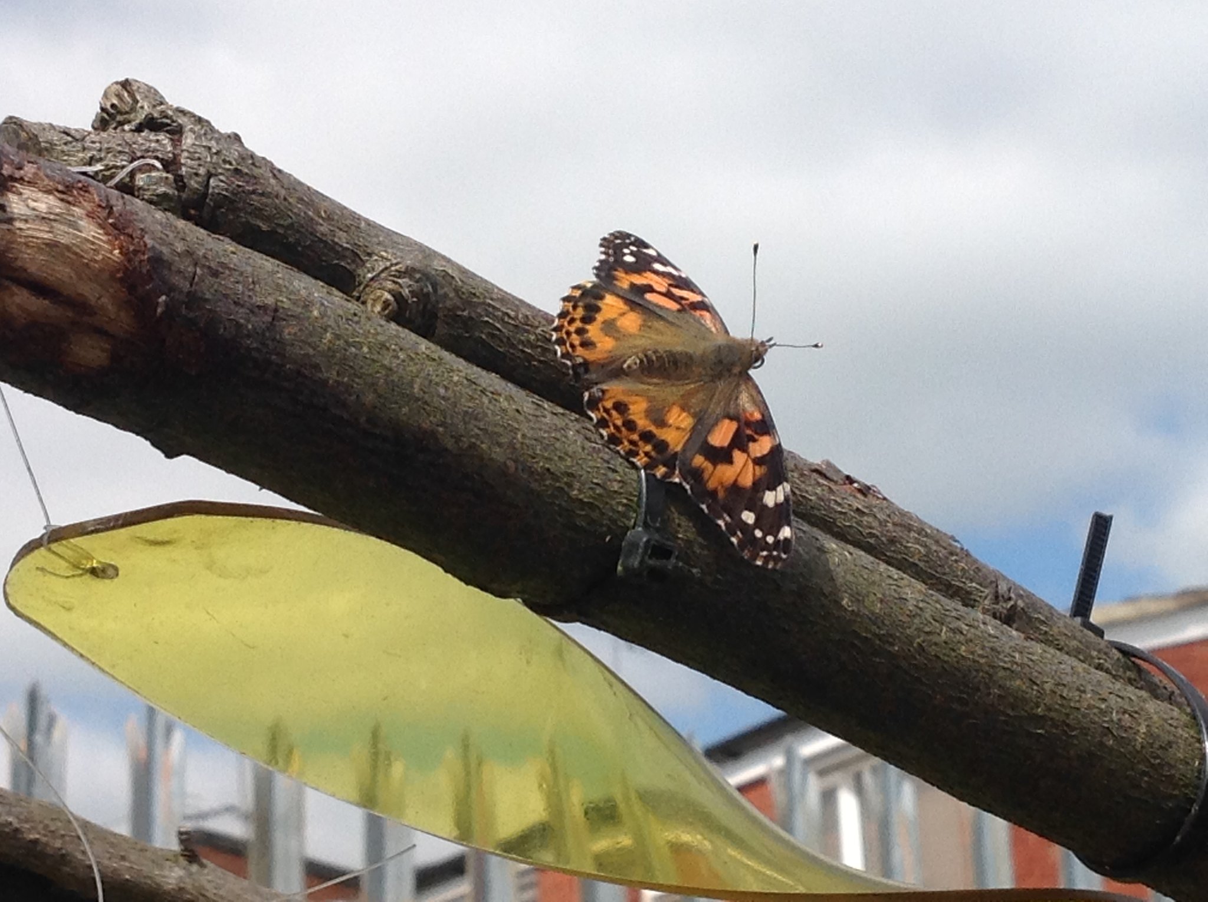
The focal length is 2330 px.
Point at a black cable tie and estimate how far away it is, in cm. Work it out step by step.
Position in the image: (1091, 571)
Endpoints: (1083, 624), (1100, 513)
Size in pixels = sqrt((1100 - 1083)^2 + (624 - 513)^2) = 112 px
Physical size: about 1.9 cm
Distance from the camera = focal length * physical size / size in pixels = 2330 * 1.9 / 112 = 39.5 cm
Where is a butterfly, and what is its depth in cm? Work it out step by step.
Position in the image: (679, 391)
Endpoints: (597, 261), (785, 558)
Size in pixels = sqrt((785 - 597)^2 + (558 - 261)^2) = 352 px
Physical size: about 5.5 cm
Distance from the camera = focal length * physical size / size in pixels = 2330 * 5.5 / 352 = 36.4 cm
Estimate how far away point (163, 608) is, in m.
0.404
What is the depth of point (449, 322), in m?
0.349
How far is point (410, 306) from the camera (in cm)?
34.3
